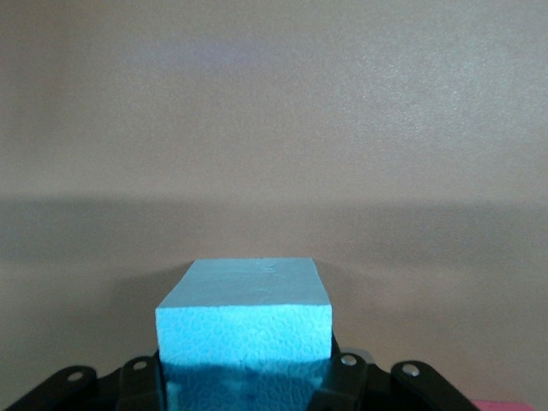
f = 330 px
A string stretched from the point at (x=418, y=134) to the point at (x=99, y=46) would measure 15.7 cm.
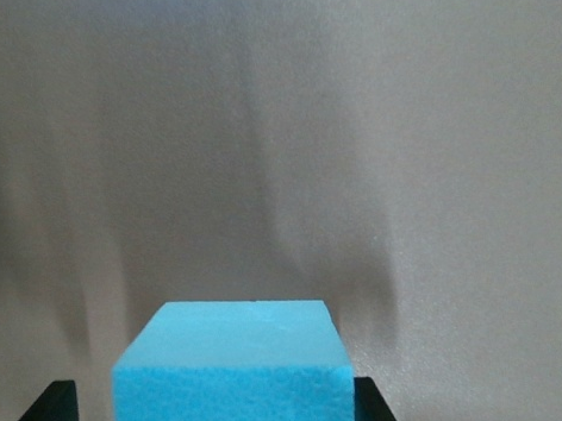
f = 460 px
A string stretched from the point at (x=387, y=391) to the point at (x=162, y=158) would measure 12.0 cm.
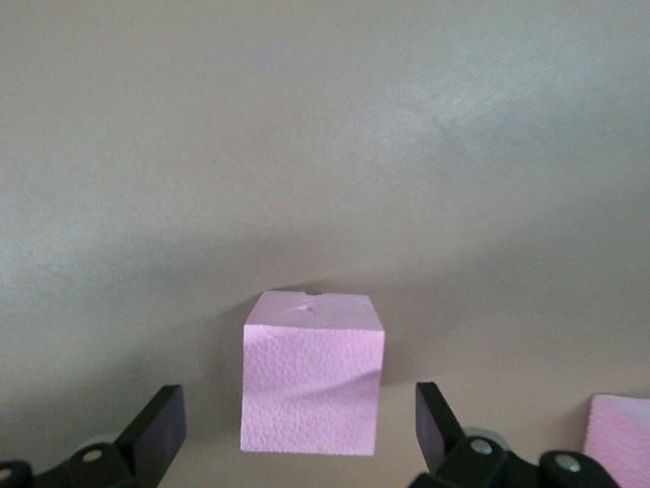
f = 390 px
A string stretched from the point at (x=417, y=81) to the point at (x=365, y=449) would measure 18.6 cm.
